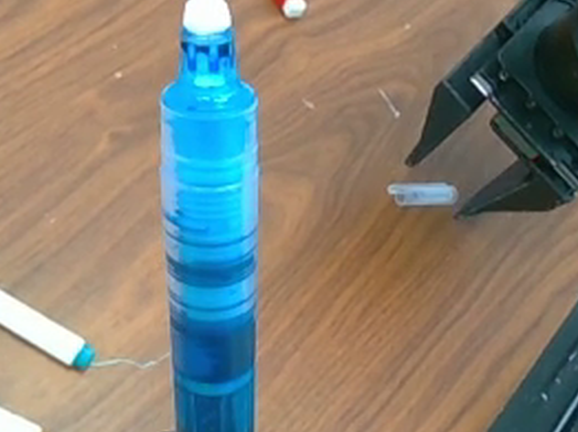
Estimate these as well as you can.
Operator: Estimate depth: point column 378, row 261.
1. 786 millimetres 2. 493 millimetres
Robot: 2
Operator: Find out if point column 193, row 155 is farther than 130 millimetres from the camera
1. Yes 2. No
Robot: 2
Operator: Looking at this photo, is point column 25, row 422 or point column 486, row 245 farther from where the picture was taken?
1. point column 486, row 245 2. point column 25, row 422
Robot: 1
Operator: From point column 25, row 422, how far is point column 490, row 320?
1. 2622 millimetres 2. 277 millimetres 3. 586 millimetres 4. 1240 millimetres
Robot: 2
